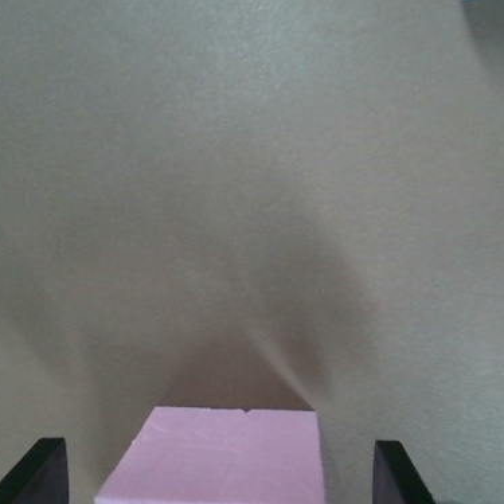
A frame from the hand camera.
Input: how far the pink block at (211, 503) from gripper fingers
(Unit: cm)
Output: 2.9 cm
